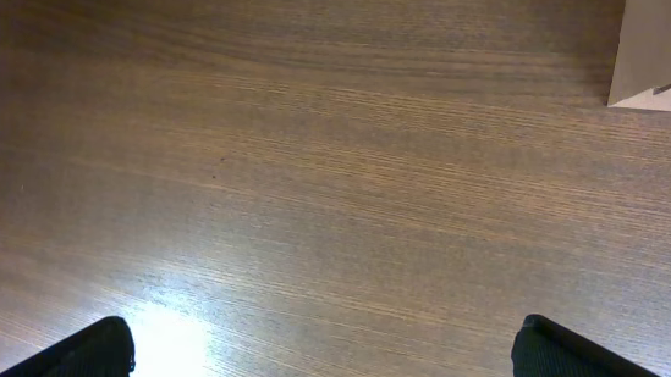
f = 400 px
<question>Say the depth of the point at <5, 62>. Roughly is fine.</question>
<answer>0.39 m</answer>
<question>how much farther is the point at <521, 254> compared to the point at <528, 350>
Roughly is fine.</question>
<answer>0.19 m</answer>
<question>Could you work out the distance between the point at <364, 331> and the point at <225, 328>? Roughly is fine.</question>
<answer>0.12 m</answer>
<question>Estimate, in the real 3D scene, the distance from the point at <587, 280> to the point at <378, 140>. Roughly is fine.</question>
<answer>0.17 m</answer>
